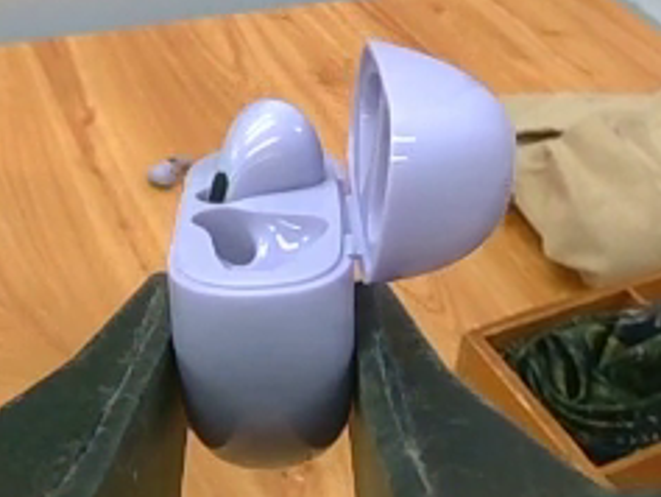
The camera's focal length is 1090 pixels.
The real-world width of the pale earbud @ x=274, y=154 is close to 1.2cm.
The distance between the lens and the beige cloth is 56.9cm.
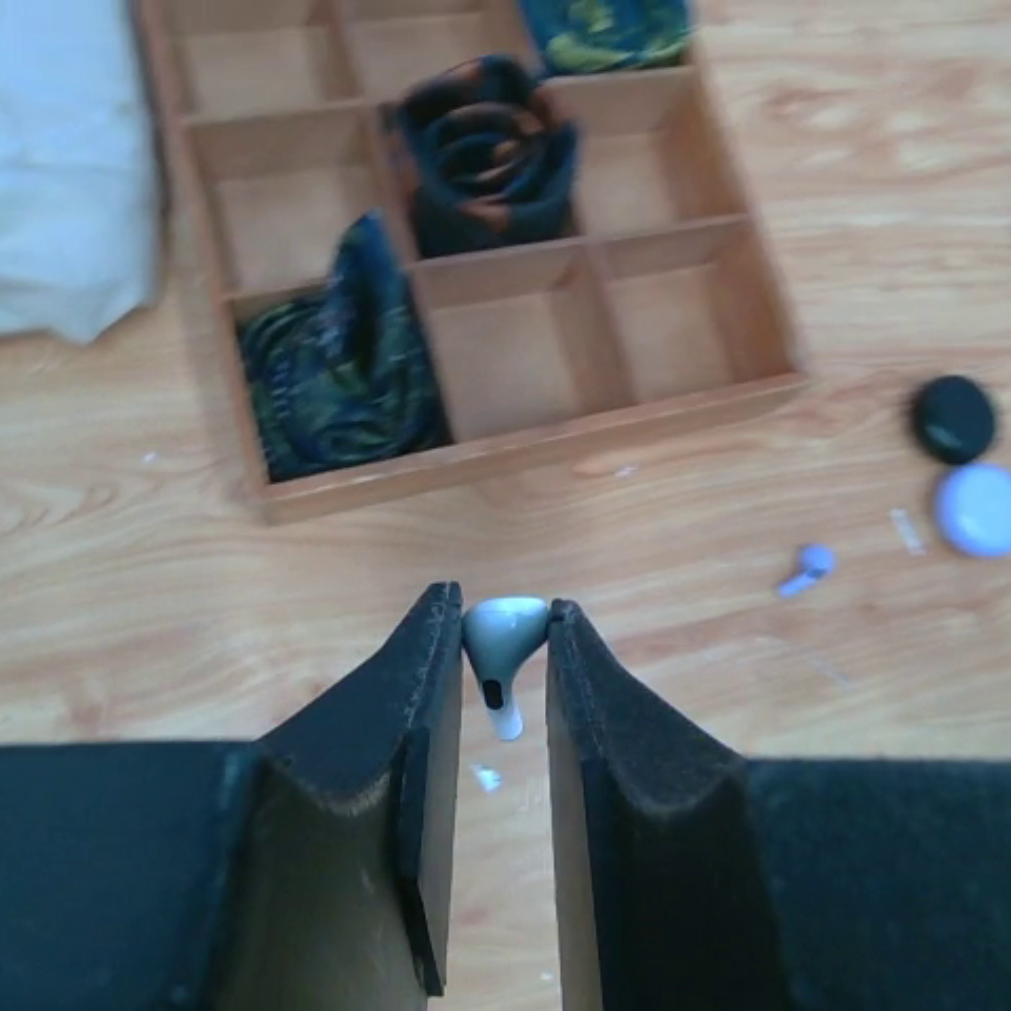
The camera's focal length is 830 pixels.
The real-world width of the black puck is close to 4.4cm.
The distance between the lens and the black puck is 42.9cm.
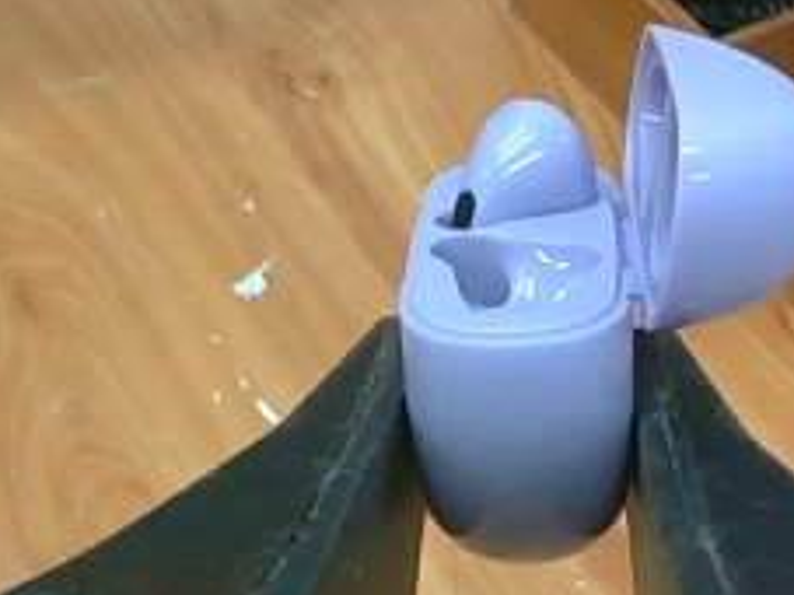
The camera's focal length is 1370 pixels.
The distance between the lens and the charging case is 11.5cm.
